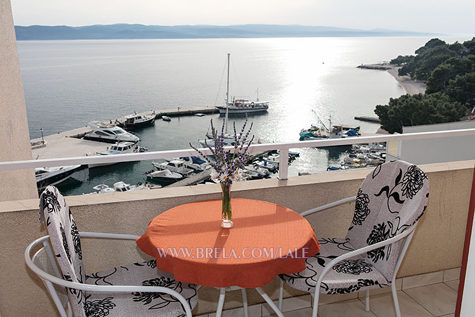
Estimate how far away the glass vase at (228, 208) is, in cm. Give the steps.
Edge pixels: (226, 184), (226, 228)
Real size ≈ 18.0 cm
Size in pixels = 228 - 184 = 44 px
Focal length ≈ 400 px
Distance from the camera = focal length · real size / size in pixels = 400 · 18.0 / 44 = 163.6 cm
